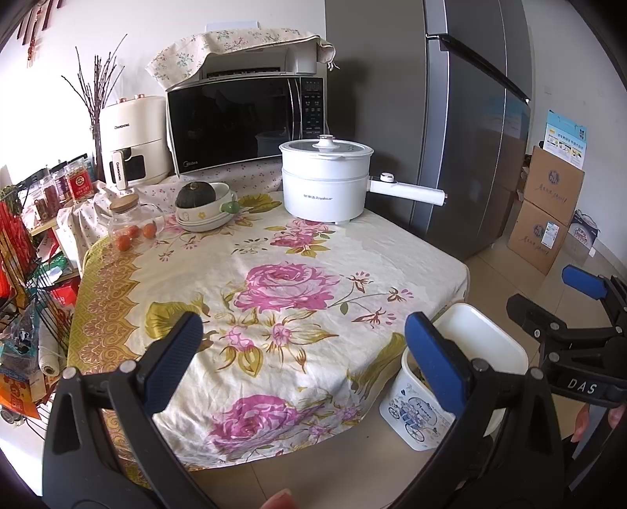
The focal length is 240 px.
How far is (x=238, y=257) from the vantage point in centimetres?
46.9

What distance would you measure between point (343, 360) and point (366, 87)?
0.788 meters

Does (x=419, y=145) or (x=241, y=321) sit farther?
(x=419, y=145)

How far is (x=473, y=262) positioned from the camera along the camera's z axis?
888 millimetres

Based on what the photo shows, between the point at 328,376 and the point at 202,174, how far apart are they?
2.036 ft

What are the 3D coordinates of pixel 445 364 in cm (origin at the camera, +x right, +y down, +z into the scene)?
(5.2, 4.3, 6.9)

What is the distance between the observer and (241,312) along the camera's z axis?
35.5 centimetres

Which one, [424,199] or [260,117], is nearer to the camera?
[424,199]

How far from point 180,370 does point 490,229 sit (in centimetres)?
123.3

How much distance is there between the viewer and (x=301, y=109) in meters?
0.608

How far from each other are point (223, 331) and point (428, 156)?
60.9cm

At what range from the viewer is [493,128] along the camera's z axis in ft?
1.767

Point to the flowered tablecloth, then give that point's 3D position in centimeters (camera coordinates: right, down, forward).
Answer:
[282,282], at (-3.5, 6.1, 40.6)

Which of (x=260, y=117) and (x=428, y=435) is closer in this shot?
(x=428, y=435)

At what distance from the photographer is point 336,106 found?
33.35 inches

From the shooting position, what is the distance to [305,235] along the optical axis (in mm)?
539

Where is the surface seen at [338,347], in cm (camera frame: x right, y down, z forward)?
(4.7, 13.2, 29.4)

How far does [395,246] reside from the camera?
1.628 ft
